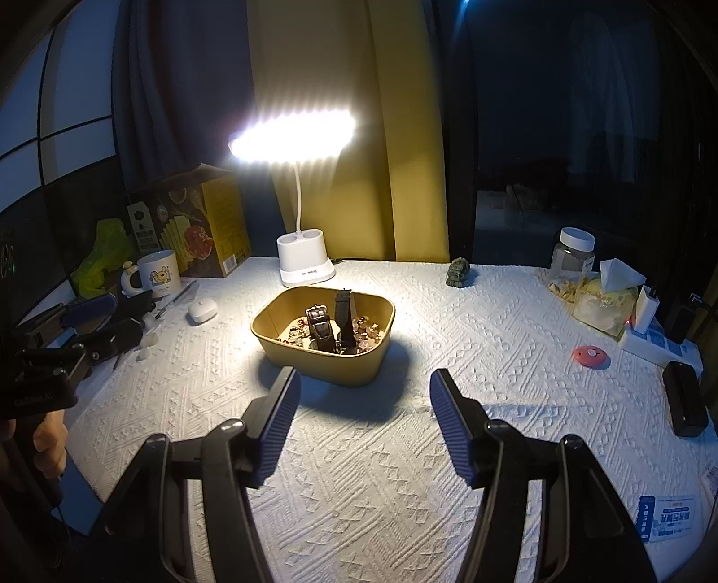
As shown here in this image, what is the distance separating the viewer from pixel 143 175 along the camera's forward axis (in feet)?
1.75

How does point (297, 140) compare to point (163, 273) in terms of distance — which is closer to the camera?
point (297, 140)

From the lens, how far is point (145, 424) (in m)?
0.24

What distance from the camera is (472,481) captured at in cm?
6.1

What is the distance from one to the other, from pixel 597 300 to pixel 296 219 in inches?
21.12

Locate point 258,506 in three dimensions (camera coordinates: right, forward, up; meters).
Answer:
(-0.092, 0.179, -0.182)

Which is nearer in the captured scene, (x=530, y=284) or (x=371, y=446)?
(x=371, y=446)

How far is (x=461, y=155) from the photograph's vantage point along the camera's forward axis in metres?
0.43

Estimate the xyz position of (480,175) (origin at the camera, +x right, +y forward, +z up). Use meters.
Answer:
(0.223, 0.451, 0.239)

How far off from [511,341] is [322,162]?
440 millimetres

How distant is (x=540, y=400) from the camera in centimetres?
24.0

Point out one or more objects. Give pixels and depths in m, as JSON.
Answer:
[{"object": "watches", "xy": [327, 332], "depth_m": 0.288}, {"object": "jar", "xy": [575, 258], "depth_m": 0.344}]

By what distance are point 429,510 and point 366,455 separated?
79 millimetres

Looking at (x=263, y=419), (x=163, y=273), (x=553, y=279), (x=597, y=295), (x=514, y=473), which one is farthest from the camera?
(x=163, y=273)

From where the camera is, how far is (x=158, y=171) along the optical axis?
54.0cm

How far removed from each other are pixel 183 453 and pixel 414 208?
0.49 m

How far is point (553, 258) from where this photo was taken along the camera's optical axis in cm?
38.9

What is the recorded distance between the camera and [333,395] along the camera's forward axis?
0.950 ft
